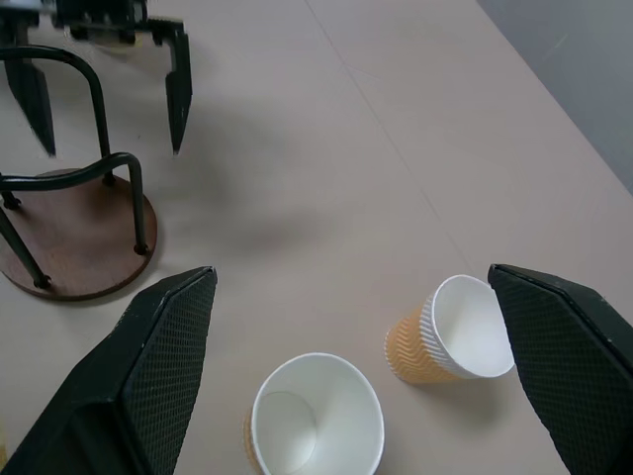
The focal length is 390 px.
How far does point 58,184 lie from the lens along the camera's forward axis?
0.691 feet

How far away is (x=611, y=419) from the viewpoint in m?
0.062

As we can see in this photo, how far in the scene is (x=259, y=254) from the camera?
0.331m

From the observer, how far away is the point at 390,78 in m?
0.514

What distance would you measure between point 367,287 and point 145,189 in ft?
0.681

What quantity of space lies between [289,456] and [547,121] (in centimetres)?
62.1

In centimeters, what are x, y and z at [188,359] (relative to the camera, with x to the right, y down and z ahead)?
(-2.6, 2.5, 8.2)

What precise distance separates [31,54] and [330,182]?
255mm

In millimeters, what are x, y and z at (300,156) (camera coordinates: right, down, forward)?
(-11, -82, 397)

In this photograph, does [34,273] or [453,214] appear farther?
[453,214]

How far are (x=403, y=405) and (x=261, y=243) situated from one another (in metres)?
0.176

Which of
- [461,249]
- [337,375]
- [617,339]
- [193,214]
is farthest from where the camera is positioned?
[461,249]

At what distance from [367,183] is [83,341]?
0.290 meters

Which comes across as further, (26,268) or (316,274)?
(316,274)

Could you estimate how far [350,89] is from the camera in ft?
1.559

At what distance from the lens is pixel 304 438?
274mm

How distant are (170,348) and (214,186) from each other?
0.287 m

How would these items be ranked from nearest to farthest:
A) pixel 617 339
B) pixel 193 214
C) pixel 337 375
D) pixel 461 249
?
pixel 617 339, pixel 337 375, pixel 193 214, pixel 461 249

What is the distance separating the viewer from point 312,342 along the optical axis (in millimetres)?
312

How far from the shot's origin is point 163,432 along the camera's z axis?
6.8 centimetres

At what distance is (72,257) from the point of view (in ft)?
0.908

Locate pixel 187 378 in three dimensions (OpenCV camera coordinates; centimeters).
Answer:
(-2.6, 2.9, 8.1)

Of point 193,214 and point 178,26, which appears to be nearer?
point 178,26
